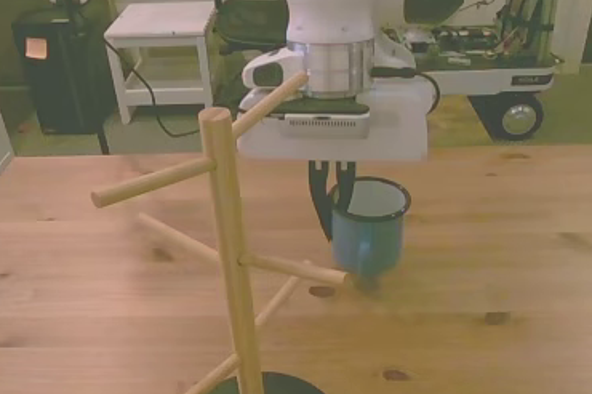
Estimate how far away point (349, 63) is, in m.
0.595
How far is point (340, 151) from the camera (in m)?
0.651
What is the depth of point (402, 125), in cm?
63.0
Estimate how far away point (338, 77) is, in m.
0.598
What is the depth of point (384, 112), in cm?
63.0
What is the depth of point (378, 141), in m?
0.640
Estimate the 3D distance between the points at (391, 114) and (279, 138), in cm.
11.8
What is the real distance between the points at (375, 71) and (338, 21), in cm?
7.1
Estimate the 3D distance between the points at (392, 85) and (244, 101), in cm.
15.1
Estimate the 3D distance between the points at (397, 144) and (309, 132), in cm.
9.1
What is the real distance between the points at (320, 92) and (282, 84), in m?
0.040
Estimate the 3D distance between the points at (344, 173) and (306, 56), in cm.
13.7
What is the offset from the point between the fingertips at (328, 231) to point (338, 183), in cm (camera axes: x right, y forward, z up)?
0.8, -3.7, 5.4
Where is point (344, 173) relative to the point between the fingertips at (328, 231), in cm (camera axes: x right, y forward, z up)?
1.5, -4.2, 6.4
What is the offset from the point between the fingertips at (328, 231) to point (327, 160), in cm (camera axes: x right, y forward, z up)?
-0.4, -4.5, 7.7
